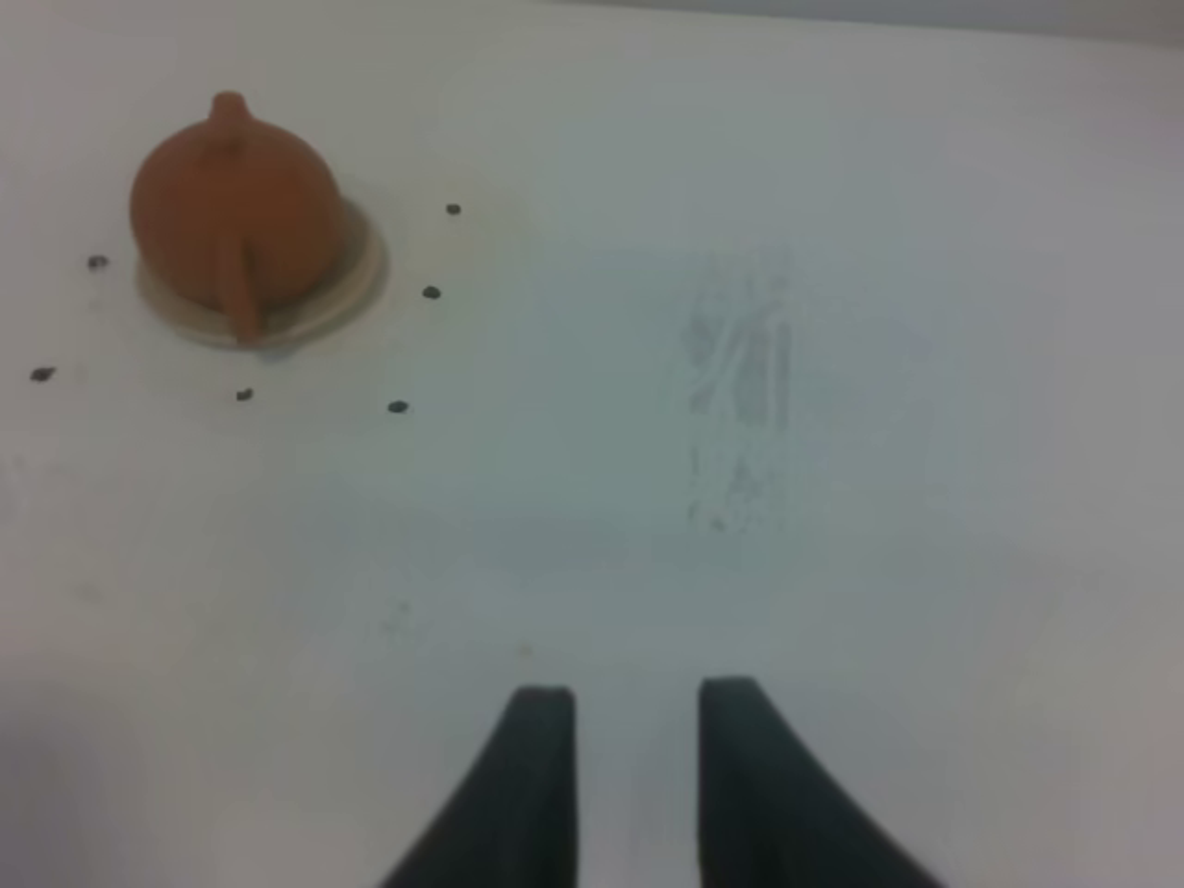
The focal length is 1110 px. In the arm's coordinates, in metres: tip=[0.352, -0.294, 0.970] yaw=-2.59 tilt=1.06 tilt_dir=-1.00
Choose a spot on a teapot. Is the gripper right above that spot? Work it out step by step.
Teapot: at (230, 208)
Going straight down, the gripper lands: below the picture
Error right in the picture ≈ -0.156 m
Error up in the picture ≈ 0.312 m
Picture right, in the arm's axes = (cos(yaw), sin(yaw)) = (cos(-2.59), sin(-2.59)) = (-0.852, -0.524)
Picture up, in the arm's axes = (-sin(yaw), cos(yaw)) = (0.524, -0.852)
Move = error right × picture right + error up × picture up = -0.156 × (-0.852, -0.524) + 0.312 × (0.524, -0.852) = (0.296, -0.184) m
Goal = tip + move = (0.352, -0.294) + (0.296, -0.184) = (0.648, -0.478) m
Length of the move = √(0.296² + (-0.184)²) = 0.349 m
Lined up (within 0.02 m)? 0.349 ≥ 0.02, so no
